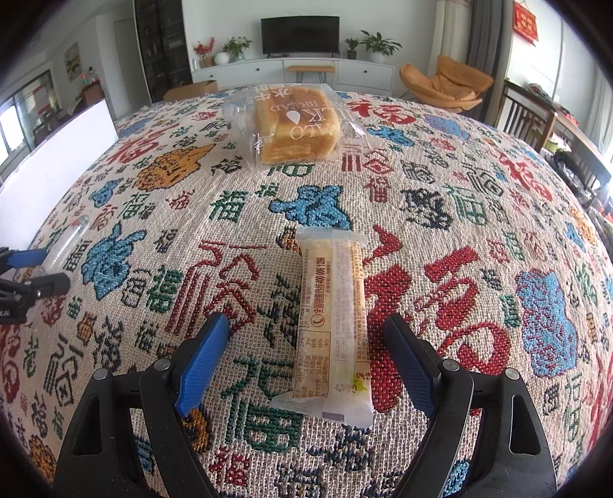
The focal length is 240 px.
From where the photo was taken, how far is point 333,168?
20.9 centimetres

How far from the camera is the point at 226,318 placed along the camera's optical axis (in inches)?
4.46

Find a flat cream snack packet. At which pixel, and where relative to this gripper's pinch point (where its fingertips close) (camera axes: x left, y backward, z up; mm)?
[333, 321], offset (-14, 17, 3)

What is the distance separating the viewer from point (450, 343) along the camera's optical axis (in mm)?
109

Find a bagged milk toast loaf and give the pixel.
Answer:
(297, 126)

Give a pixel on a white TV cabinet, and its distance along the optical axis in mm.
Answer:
(290, 76), 2108 mm

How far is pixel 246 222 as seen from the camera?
168 mm

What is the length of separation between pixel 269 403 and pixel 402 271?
4.25 inches

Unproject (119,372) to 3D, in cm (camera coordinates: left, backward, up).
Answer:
(10.9, -9.6, -7.1)

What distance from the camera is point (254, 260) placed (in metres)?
0.146

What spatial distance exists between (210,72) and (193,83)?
269 mm

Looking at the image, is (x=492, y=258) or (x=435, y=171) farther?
(x=435, y=171)

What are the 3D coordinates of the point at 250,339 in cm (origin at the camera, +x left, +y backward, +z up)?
(2.7, -11.4, -4.4)

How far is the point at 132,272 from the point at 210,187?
10.2cm

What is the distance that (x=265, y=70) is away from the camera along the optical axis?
207.2 centimetres

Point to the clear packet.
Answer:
(64, 245)

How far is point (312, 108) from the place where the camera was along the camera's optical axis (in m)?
0.181

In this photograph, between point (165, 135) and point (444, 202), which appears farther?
point (165, 135)

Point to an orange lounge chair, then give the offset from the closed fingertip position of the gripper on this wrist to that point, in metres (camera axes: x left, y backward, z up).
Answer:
(444, 84), offset (-1.253, -1.282, 1.539)

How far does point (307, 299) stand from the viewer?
4.75 inches

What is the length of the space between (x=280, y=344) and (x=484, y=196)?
9.49 inches

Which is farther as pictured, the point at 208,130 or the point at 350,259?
the point at 208,130
